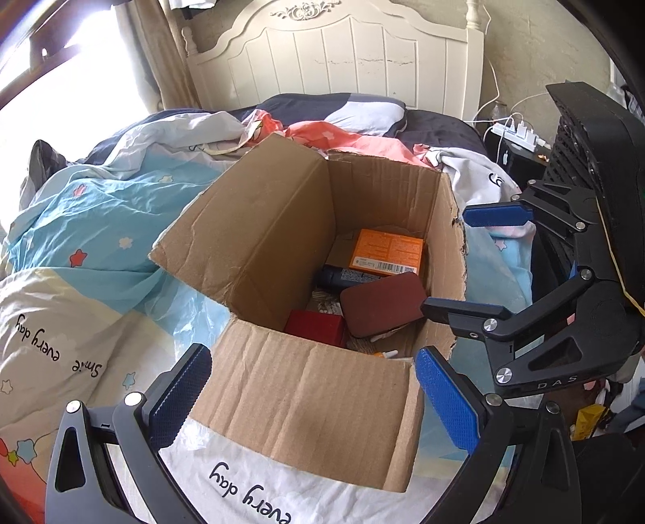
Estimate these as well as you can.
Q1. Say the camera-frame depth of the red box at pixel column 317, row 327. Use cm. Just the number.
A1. 27.8

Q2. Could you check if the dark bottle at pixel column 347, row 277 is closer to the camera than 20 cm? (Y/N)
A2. N

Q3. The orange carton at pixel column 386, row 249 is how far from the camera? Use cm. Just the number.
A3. 35.1

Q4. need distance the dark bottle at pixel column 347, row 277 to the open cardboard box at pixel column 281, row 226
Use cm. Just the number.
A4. 12.9

